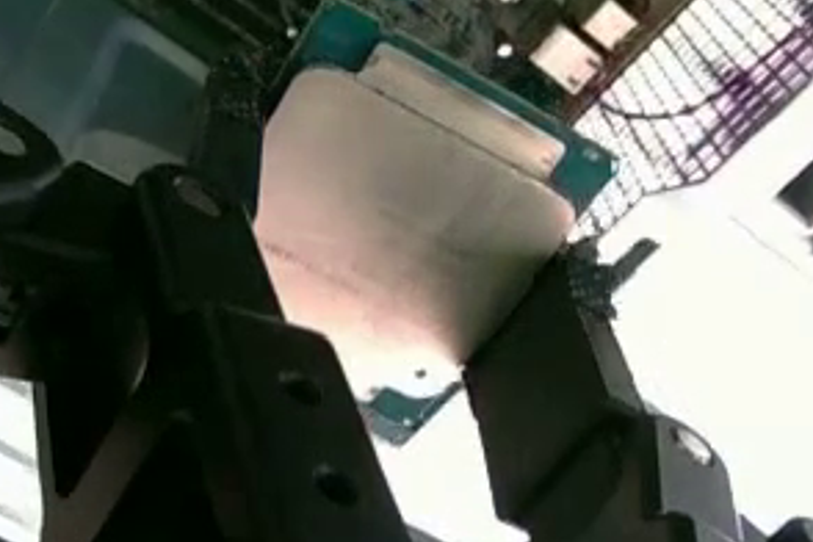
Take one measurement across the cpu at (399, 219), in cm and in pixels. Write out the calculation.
True size ≈ 4.1 cm
Edge pixels: (263, 142), (524, 291)
Size in the image = sqrt((524 - 263)^2 + (291 - 142)^2) = 301 px
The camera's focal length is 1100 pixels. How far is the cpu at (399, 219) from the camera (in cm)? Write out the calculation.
Depth = focal length * true size / size in the image = 1100 * 4.1 / 301 = 15.0 cm
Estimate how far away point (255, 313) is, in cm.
9.6
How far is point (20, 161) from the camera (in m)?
0.103
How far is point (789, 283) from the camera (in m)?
0.500
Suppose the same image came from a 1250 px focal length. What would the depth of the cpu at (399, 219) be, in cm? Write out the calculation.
Depth = focal length * true size / size in the image = 1250 * 4.1 / 301 = 17.0 cm
